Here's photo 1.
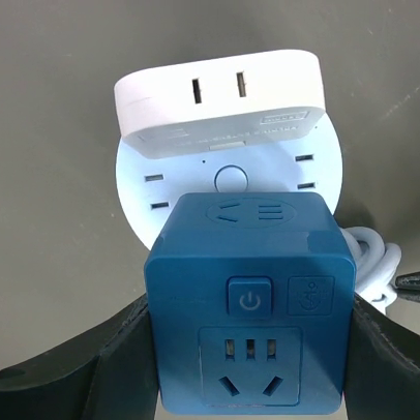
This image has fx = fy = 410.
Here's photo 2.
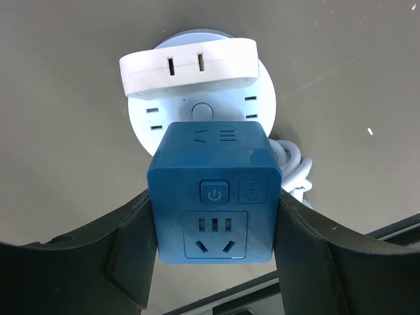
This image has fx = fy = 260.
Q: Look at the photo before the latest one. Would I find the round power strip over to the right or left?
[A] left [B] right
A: B
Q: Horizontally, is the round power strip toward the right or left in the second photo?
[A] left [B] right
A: A
